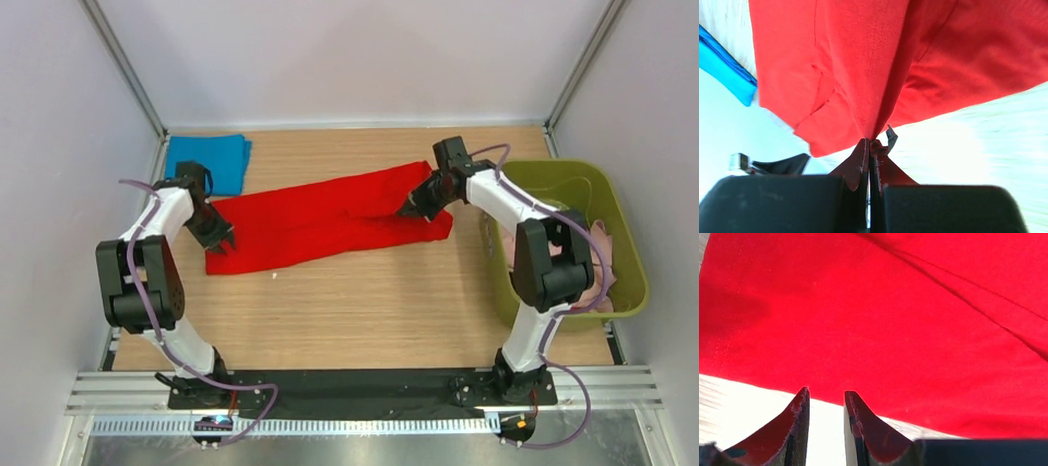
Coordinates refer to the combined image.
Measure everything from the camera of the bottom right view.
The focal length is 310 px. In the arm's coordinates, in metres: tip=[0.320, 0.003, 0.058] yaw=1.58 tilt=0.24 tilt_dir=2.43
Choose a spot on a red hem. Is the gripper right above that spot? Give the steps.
Red hem: pixel (710, 308)
Where the gripper would land: (817, 341)
Gap right in the picture ≈ -0.053 m
Gap up in the picture ≈ 0.034 m
Picture right, in the arm's axes = (cos(yaw), sin(yaw)) = (cos(1.58), sin(1.58)) = (-0.009, 1.000)
Picture up, in the arm's axes = (-sin(yaw), cos(yaw)) = (-1.000, -0.009)
Move = gap right × picture right + gap up × picture up = -0.053 × (-0.009, 1.000) + 0.034 × (-1.000, -0.009) = (-0.034, -0.053) m
Goal = tip + move = (0.320, 0.003) + (-0.034, -0.053) = (0.286, -0.050) m
Distance to move = √((-0.034)² + (-0.053)²) = 0.063 m
Lined up (within 0.02 m)? 0.063 ≥ 0.02, so no
